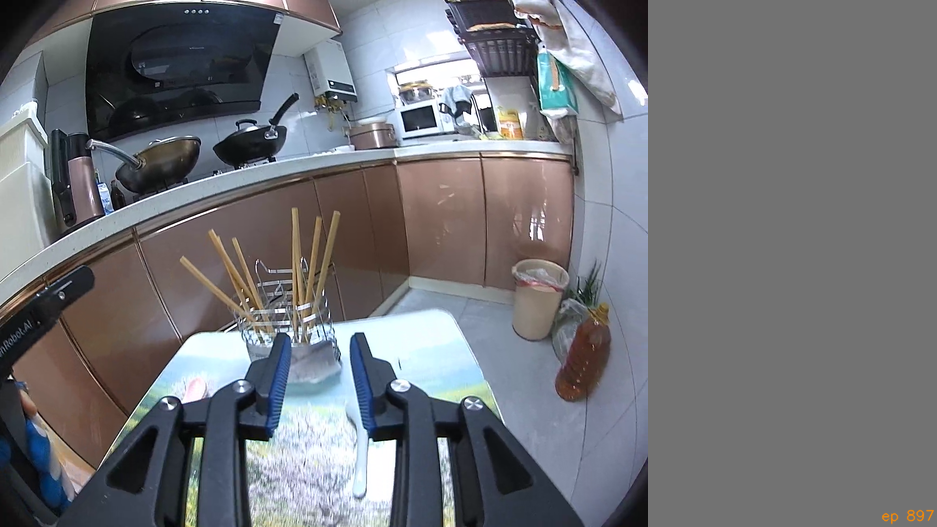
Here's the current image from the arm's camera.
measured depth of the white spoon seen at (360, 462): 214 mm
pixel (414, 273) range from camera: 1341 mm
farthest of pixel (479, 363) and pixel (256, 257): pixel (479, 363)
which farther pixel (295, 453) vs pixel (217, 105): pixel (217, 105)
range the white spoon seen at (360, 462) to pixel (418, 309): 1079 mm
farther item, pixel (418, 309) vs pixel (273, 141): pixel (418, 309)
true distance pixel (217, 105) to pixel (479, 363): 1592 mm
